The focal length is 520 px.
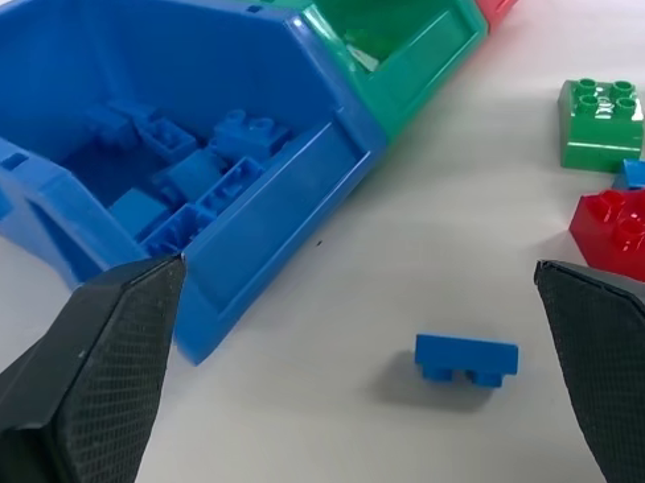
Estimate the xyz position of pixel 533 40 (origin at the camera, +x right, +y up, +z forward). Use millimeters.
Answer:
(138, 133, 339)

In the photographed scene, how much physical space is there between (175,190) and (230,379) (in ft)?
0.306

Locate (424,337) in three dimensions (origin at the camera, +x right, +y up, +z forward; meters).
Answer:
(0.034, -0.032, 0.171)

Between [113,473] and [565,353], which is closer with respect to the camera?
[113,473]

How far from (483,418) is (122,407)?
0.126 metres

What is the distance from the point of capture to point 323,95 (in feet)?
0.702

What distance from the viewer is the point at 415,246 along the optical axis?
0.735ft

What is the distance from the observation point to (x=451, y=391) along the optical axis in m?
0.174

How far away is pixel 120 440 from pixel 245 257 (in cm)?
11.0

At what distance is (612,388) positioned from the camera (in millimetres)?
76

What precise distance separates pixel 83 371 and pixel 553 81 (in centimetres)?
31.3

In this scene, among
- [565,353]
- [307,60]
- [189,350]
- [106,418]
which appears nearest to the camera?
[106,418]

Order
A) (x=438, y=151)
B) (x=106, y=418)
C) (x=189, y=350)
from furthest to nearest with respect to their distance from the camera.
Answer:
(x=438, y=151), (x=189, y=350), (x=106, y=418)

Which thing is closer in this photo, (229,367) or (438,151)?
(229,367)

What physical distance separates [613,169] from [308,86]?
15.1cm

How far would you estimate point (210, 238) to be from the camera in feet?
0.556

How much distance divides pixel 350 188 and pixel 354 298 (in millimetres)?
45

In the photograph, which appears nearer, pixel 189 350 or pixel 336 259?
pixel 189 350

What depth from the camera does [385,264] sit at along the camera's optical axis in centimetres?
21.8

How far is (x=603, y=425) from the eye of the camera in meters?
0.078

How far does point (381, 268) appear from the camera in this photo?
216mm

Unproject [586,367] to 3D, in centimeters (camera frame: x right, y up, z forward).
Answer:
(4.3, -2.1, 8.4)

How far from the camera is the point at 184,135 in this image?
0.881ft
